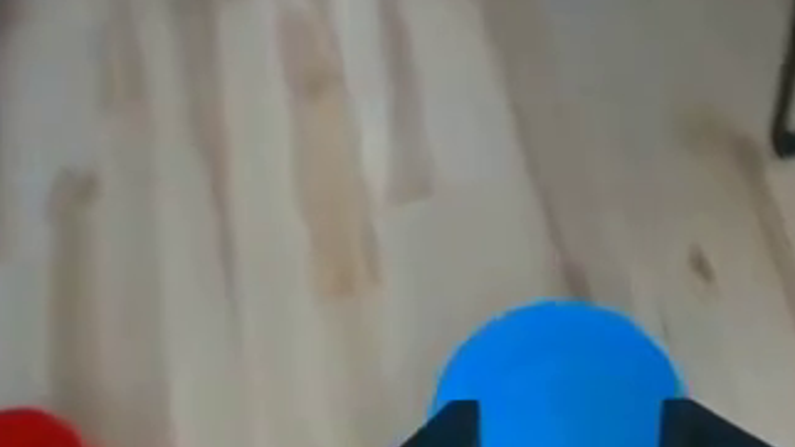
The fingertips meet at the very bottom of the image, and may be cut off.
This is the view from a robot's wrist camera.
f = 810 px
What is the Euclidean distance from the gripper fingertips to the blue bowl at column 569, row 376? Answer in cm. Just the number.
29.6
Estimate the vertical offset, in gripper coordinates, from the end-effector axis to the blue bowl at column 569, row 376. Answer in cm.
12.0 down
